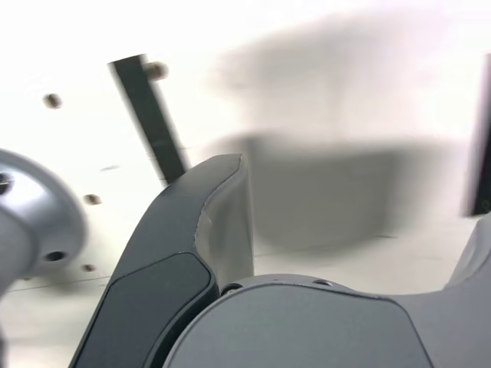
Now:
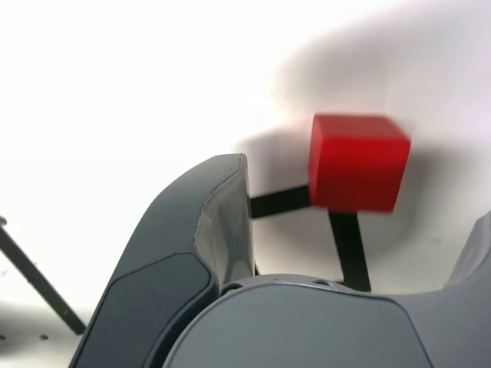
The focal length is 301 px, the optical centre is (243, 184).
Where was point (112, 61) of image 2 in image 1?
out of view
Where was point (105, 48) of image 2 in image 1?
out of view
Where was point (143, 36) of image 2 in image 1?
out of view
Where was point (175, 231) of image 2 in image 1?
on the gripper
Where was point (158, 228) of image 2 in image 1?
on the gripper
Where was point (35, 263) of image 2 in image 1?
[184, 148]
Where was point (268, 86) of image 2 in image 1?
out of view
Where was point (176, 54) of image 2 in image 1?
out of view
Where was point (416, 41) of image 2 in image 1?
out of view
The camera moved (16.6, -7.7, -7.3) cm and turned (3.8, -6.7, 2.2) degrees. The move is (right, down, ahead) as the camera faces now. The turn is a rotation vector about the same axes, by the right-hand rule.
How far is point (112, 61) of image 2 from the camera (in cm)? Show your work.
Match in image 1: out of view, so can't triangulate
Estimated depth ~ 17.1 cm
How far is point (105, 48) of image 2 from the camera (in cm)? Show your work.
Match in image 1: out of view, so can't triangulate
Estimated depth ~ 16.8 cm
